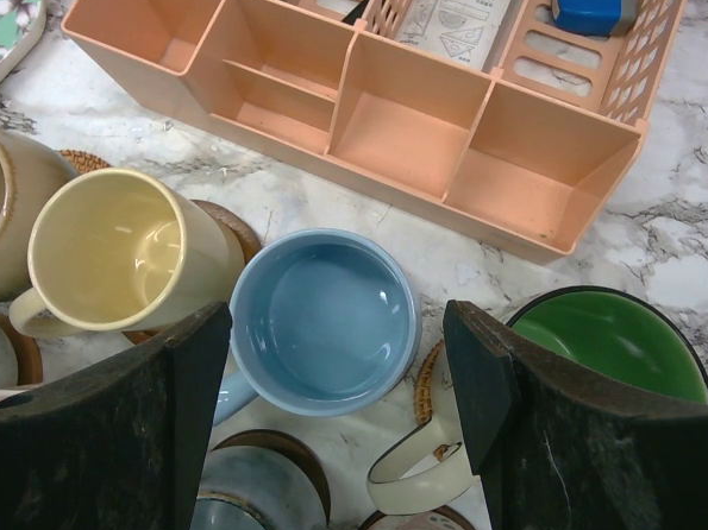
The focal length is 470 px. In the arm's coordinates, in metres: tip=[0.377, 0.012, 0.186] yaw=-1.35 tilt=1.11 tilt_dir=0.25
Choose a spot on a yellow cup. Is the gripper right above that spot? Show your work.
Yellow cup: at (126, 256)
Where the gripper would land: (356, 334)
Offset right in the picture ~ -0.147 m
Offset up in the picture ~ 0.050 m
Picture right, in the arm's axes = (cos(yaw), sin(yaw)) = (cos(-1.35), sin(-1.35)) = (0.219, -0.976)
Picture up, in the arm's axes = (-sin(yaw), cos(yaw)) = (0.976, 0.219)
Move = offset right * picture right + offset up * picture up = -0.147 * (0.219, -0.976) + 0.050 * (0.976, 0.219) = (0.017, 0.154) m
Goal = tip + move = (0.377, 0.012) + (0.017, 0.154) = (0.394, 0.166) m
Length of the move = sqrt(0.017**2 + 0.154**2) = 0.155 m
Lined up (within 0.02 m)? 0.155 >= 0.02, so no
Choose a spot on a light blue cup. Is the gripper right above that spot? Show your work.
Light blue cup: at (327, 329)
Where the gripper would land: (356, 334)
Offset right in the picture ~ -0.019 m
Offset up in the picture ~ 0.003 m
Picture right, in the arm's axes = (cos(yaw), sin(yaw)) = (cos(-1.35), sin(-1.35)) = (0.219, -0.976)
Picture up, in the arm's axes = (-sin(yaw), cos(yaw)) = (0.976, 0.219)
Move = offset right * picture right + offset up * picture up = -0.019 * (0.219, -0.976) + 0.003 * (0.976, 0.219) = (-0.001, 0.019) m
Goal = tip + move = (0.377, 0.012) + (-0.001, 0.019) = (0.376, 0.031) m
Length of the move = sqrt((-0.001)**2 + 0.019**2) = 0.019 m
Lined up (within 0.02 m)? 0.019 < 0.02, so yes
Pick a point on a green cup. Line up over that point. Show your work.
Green cup: at (608, 332)
Where the gripper would land: (356, 334)
Offset right in the picture ~ 0.129 m
Offset up in the picture ~ -0.004 m
Picture right, in the arm's axes = (cos(yaw), sin(yaw)) = (cos(-1.35), sin(-1.35)) = (0.219, -0.976)
Picture up, in the arm's axes = (-sin(yaw), cos(yaw)) = (0.976, 0.219)
Move = offset right * picture right + offset up * picture up = 0.129 * (0.219, -0.976) + (-0.004) * (0.976, 0.219) = (0.024, -0.127) m
Goal = tip + move = (0.377, 0.012) + (0.024, -0.127) = (0.401, -0.115) m
Length of the move = sqrt(0.024**2 + (-0.127)**2) = 0.129 m
Already lined up (within 0.02 m)? 0.129 >= 0.02, so no
